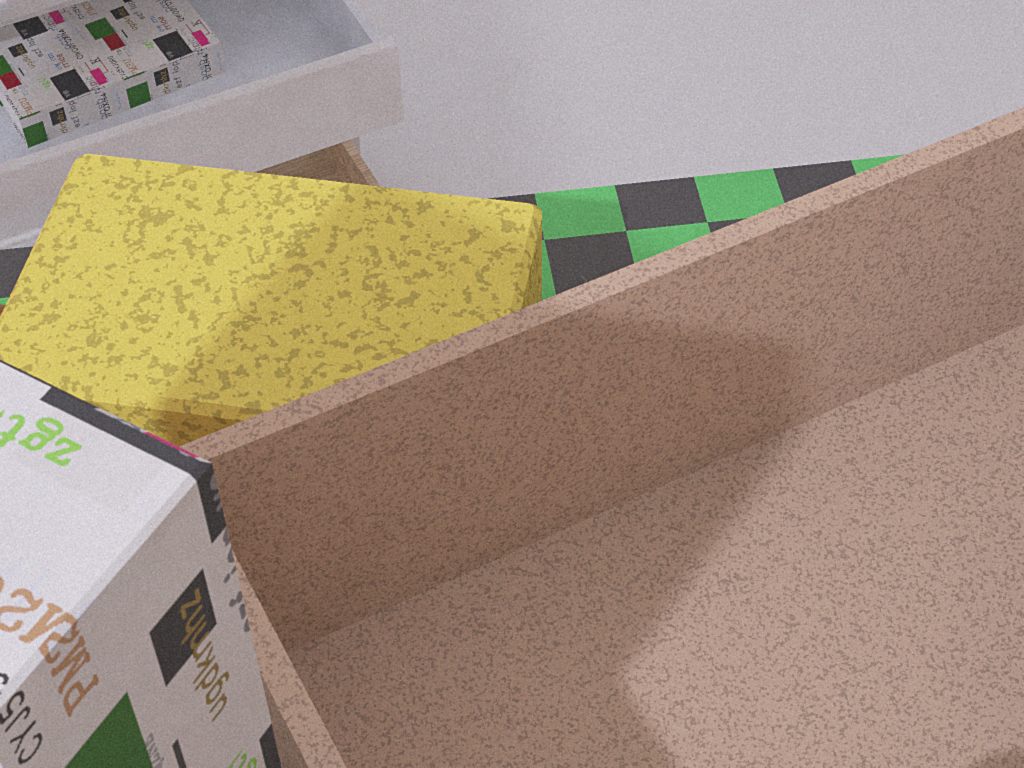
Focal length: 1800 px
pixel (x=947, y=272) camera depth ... 40.5 cm
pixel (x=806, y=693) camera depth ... 37.5 cm
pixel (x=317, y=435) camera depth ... 33.6 cm
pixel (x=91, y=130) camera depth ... 144.1 cm
